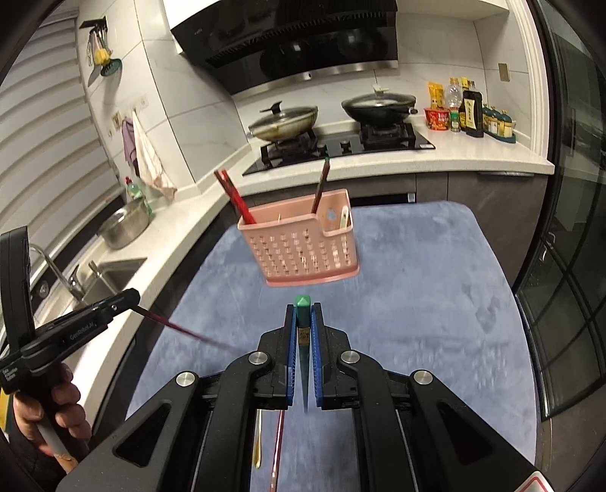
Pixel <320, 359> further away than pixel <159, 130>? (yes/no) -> no
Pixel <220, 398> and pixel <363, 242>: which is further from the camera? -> pixel <363, 242>
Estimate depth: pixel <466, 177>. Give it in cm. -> 63.7 cm
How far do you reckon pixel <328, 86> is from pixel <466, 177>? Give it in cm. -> 82.7 cm
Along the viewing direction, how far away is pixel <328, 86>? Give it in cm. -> 99.2 cm
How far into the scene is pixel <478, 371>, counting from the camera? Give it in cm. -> 22.8 cm
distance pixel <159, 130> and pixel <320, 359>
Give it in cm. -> 100.1 cm
